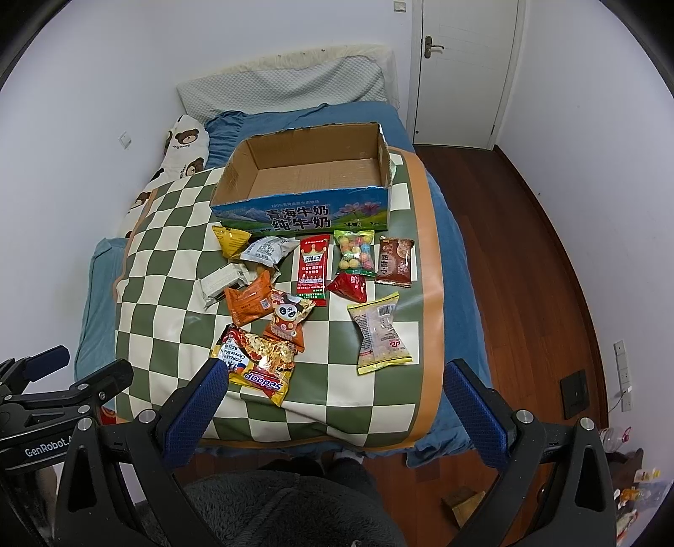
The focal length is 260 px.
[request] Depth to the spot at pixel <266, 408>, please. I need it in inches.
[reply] 14.2 in.
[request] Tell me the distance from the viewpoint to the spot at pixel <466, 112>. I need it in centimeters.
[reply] 160.6 cm.
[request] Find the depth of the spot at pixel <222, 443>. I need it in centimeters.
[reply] 37.9 cm.
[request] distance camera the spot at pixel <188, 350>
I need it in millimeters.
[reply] 428 mm.
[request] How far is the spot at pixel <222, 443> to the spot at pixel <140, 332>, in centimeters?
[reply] 30.2 cm.
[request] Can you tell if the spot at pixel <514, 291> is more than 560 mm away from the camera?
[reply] Yes.
